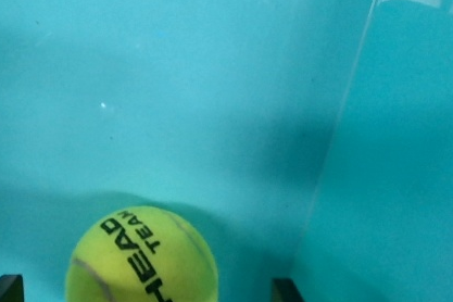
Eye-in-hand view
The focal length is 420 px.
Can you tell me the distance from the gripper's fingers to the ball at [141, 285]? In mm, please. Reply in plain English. From the fingertips, the distance to the ball at [141, 285] comes to 11 mm.
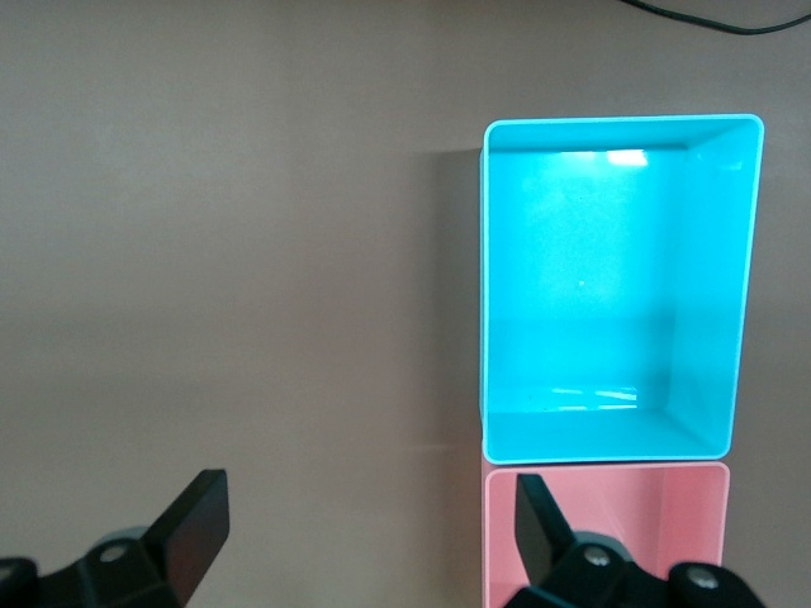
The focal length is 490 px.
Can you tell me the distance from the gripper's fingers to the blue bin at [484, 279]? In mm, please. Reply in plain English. From the fingertips, the distance to the blue bin at [484, 279] comes to 317 mm.
